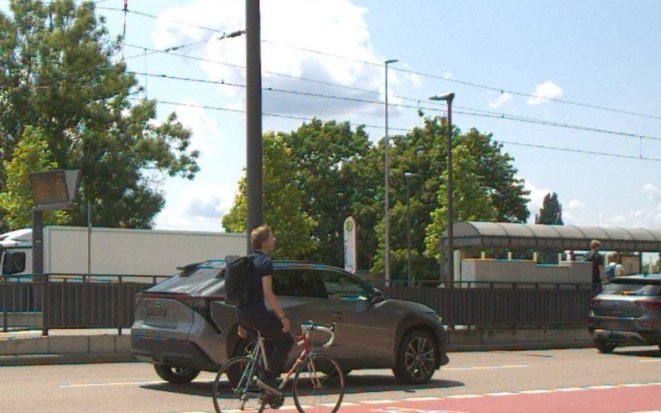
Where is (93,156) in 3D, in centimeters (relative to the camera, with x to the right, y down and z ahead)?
(-1254, -253, 7130)

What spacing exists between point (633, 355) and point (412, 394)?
10.8 m

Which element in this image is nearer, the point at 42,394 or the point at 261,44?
the point at 42,394

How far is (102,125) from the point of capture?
7107 cm

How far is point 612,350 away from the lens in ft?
92.9

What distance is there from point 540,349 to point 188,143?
47.7m

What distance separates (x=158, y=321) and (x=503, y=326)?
45.5ft

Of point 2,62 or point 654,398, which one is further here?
point 2,62

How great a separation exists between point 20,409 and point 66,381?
3.66 meters

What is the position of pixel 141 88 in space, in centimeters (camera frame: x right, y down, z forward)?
(-1031, -611, 7361)

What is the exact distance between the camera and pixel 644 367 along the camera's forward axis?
22.9 m

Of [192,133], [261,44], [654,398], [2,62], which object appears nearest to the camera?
[654,398]

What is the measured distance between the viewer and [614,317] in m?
26.8

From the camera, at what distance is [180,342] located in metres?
16.1

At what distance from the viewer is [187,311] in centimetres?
1624

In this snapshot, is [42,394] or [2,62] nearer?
[42,394]

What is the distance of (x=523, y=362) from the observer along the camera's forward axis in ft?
78.9

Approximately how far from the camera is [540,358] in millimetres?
25487

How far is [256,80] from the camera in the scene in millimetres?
25089

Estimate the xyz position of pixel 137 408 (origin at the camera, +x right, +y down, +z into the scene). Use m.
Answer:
(-2.14, 2.13, 14.83)

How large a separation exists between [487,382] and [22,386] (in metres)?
6.55

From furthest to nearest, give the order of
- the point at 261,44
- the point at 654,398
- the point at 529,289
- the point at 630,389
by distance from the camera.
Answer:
the point at 529,289 → the point at 261,44 → the point at 630,389 → the point at 654,398

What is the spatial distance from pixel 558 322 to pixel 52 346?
12.8 meters
